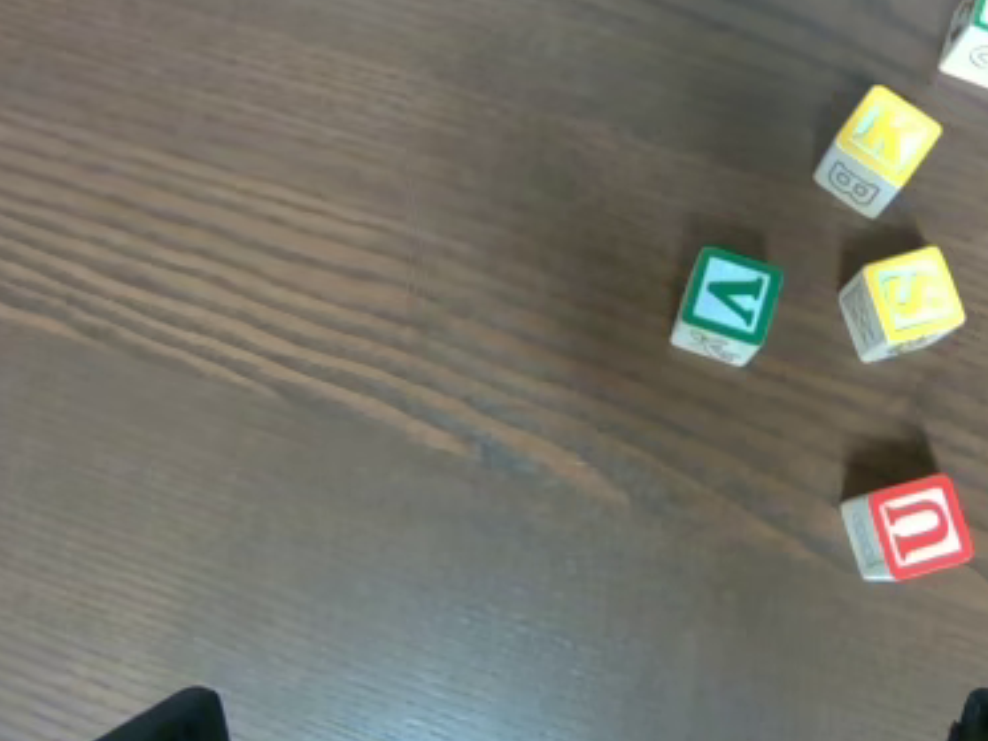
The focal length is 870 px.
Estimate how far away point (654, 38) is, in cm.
35.0
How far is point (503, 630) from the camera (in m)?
0.31
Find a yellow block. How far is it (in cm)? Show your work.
Position in the image: (891, 134)
Endpoints: (853, 112), (922, 158)
Span in the image = √((922 - 853)² + (158 - 112)²) = 83 px
Physical span ≈ 3.0 cm
Distance = focal length × physical span / span in the image = 870 × 3.0 / 83 = 31.4 cm
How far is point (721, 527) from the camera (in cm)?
31.9
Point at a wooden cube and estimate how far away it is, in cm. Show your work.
Position in the image: (909, 537)
Endpoints: (853, 546), (963, 515)
Span in the image = √((963 - 853)² + (546 - 515)²) = 114 px
Physical span ≈ 3.8 cm
Distance = focal length × physical span / span in the image = 870 × 3.8 / 114 = 29.0 cm
